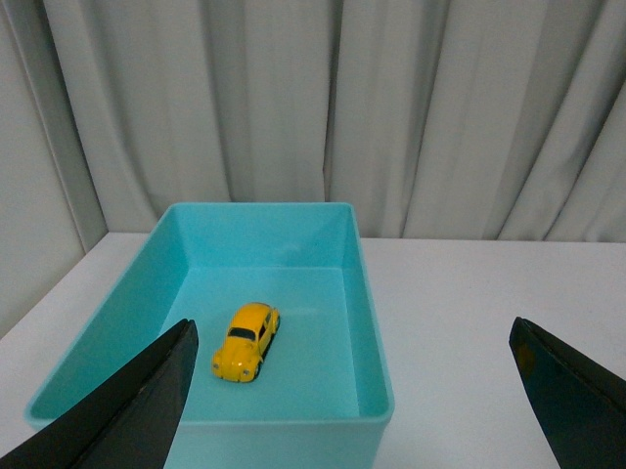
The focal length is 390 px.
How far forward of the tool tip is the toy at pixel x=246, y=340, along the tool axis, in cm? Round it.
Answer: It's 20 cm.
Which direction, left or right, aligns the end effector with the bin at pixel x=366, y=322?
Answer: Right, I think.
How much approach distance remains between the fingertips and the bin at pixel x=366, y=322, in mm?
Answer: Estimated 173 mm.
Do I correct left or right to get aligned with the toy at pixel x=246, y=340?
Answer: Hmm, left.
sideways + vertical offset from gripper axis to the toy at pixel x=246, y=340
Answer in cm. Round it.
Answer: Move the gripper 7 cm to the left and 20 cm down.
